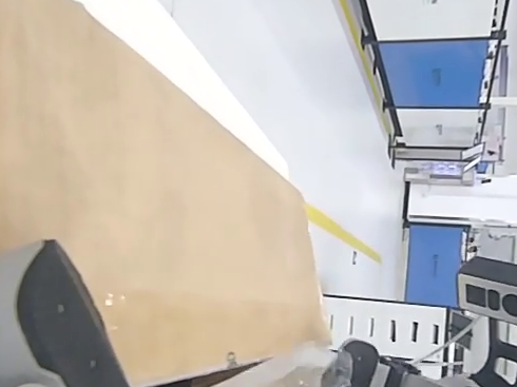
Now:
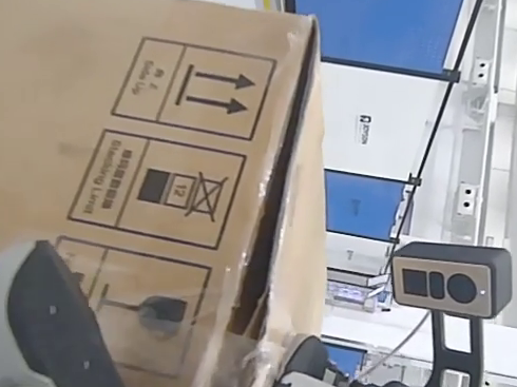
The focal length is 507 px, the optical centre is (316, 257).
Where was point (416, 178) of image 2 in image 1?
[499, 31]
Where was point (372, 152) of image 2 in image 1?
[446, 10]
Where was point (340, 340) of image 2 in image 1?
[440, 218]
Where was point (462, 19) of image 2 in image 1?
out of view
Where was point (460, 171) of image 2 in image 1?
out of view
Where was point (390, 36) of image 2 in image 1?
out of view
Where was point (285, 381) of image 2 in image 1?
moved
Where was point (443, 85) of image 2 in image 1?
out of view
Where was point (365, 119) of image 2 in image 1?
out of view
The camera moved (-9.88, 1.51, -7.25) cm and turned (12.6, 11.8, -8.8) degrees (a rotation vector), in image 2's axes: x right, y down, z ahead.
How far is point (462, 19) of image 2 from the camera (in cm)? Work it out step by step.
Match in image 1: out of view, so can't triangulate
Depth ≈ 273.0 cm
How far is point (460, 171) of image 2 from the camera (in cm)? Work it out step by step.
Match in image 1: out of view, so can't triangulate
Depth ≈ 649.8 cm
